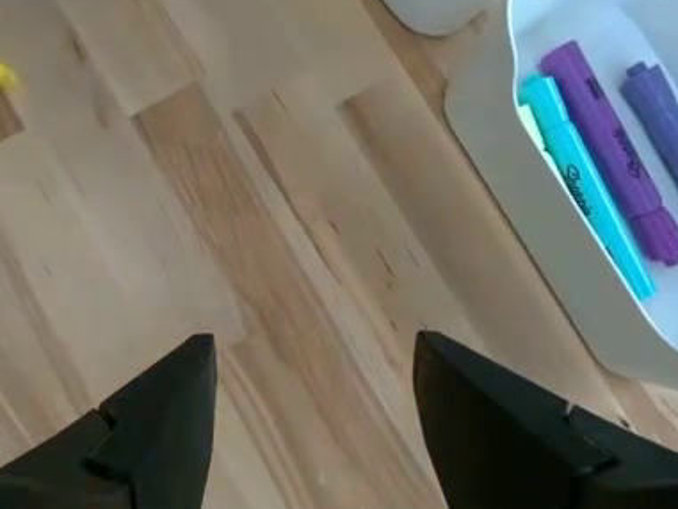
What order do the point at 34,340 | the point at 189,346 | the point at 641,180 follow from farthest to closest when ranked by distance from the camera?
the point at 641,180
the point at 34,340
the point at 189,346

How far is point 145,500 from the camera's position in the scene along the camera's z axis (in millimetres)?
61

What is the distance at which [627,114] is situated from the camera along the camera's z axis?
0.321m

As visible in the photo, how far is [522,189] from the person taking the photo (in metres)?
0.278

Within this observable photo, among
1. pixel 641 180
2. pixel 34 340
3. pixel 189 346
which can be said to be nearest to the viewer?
pixel 189 346

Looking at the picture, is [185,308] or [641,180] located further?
[641,180]

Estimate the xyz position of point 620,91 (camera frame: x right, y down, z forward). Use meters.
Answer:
(0.145, -0.085, 0.323)

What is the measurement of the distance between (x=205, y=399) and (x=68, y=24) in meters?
0.246

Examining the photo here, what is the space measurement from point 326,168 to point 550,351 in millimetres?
143

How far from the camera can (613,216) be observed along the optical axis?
29.4 cm

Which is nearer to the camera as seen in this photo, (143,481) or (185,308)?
(143,481)

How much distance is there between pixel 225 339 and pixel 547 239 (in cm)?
15.7

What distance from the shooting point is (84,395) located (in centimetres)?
24.4

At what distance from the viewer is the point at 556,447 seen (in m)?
0.067

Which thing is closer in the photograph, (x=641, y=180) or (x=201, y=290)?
(x=201, y=290)

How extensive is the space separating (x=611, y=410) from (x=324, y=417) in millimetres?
144

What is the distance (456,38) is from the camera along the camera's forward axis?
31.1 centimetres

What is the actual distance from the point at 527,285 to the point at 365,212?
8.9 centimetres

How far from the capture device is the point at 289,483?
26.0cm

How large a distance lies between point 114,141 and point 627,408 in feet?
0.927

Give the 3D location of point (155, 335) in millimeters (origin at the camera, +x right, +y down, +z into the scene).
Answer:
(-84, 37, 255)

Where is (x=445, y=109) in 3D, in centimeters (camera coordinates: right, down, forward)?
(5.2, -7.3, 30.1)

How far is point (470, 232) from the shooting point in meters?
0.298
